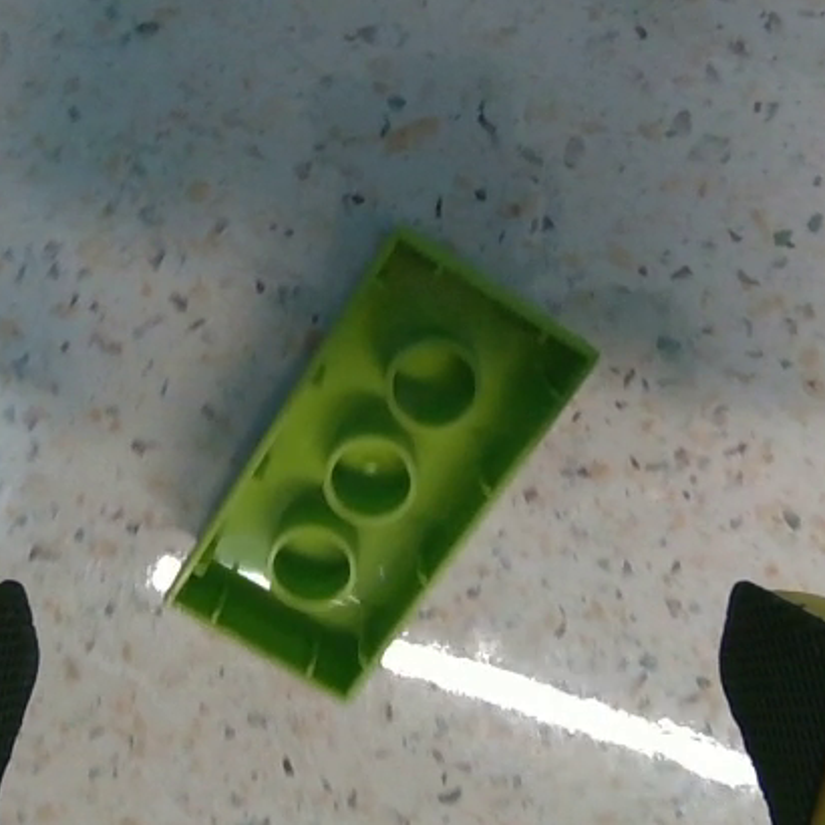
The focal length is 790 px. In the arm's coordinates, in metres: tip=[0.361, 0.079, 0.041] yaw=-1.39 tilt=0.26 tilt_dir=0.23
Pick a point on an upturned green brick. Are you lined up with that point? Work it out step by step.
Upturned green brick: at (381, 463)
Where the gripper would land: (382, 543)
Error right in the picture ~ 0.000 m
Error up in the picture ~ 0.012 m
Picture right, in the arm's axes = (cos(yaw), sin(yaw)) = (cos(-1.39), sin(-1.39)) = (0.180, -0.984)
Picture up, in the arm's axes = (-sin(yaw), cos(yaw)) = (0.984, 0.180)
Move = error right * picture right + error up * picture up = 0.000 * (0.180, -0.984) + 0.012 * (0.984, 0.180) = (0.012, 0.002) m
New position = tip + move = (0.361, 0.079) + (0.012, 0.002) = (0.373, 0.081) m
Length of the move = sqrt(0.012**2 + 0.002**2) = 0.012 m
Lined up (within 0.02 m)? 0.012 < 0.02, so yes
